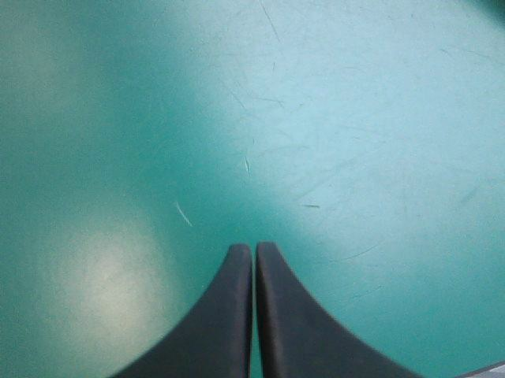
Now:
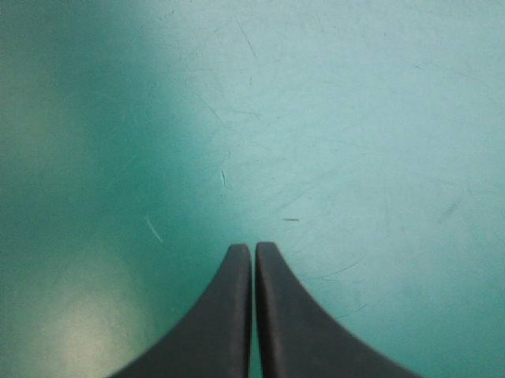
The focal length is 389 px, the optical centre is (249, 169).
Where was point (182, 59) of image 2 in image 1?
[205, 44]
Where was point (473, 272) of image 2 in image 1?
[484, 257]
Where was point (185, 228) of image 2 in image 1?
[212, 213]
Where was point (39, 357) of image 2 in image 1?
[86, 326]
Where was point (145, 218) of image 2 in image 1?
[175, 203]
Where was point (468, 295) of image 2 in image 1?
[477, 278]
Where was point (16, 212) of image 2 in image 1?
[55, 196]
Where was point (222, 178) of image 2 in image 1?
[246, 165]
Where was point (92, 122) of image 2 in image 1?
[120, 109]
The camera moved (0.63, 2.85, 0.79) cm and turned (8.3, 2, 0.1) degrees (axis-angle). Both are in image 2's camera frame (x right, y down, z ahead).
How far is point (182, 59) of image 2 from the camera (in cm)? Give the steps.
Match in image 1: (205, 44)
Lens distortion: small
Corrected for the turn = (205, 44) rotated by (-8.3, -2, -0.1) degrees = (193, 103)
Parallax in y = 103 - 59 = 44 px
Pixels from centre = 103 - 169 = -66 px
Depth = (focal length * move down - pixels from centre * move ahead) / parallax = (389 * 2.85 - (-66) * 0.79) / 44 = (1108.65 - (-52.14)) / 44 = 1160.79 / 44 = 26.4 cm
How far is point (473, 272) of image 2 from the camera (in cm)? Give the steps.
Match in image 1: (484, 257)
Lens distortion: small
Corrected for the turn = (484, 257) rotated by (-8.3, -2, -0.1) degrees = (476, 316)
Parallax in y = 316 - 272 = 44 px
Pixels from centre = 316 - 169 = 147 px
Depth = (focal length * move down - pixels from centre * move ahead) / parallax = (389 * 2.85 - 147 * 0.79) / 44 = (1108.65 - 116.13) / 44 = 992.52 / 44 = 22.6 cm
